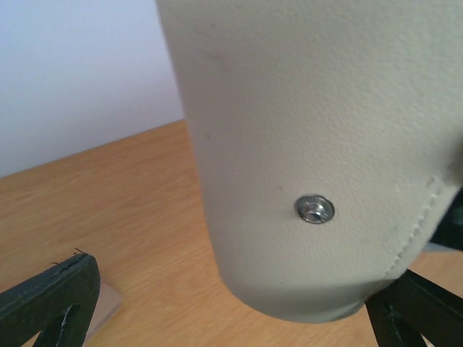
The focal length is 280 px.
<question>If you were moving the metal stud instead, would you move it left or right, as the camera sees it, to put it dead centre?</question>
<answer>left</answer>
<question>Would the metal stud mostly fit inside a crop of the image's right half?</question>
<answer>yes</answer>
